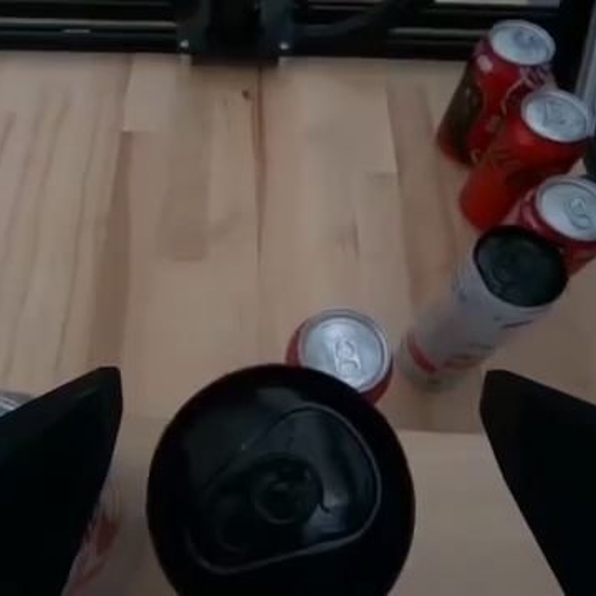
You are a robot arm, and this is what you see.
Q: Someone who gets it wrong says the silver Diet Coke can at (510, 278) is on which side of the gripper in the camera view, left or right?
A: Left.
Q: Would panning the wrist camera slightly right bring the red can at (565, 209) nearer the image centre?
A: Yes.
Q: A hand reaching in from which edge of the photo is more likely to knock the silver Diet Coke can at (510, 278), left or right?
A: Right.
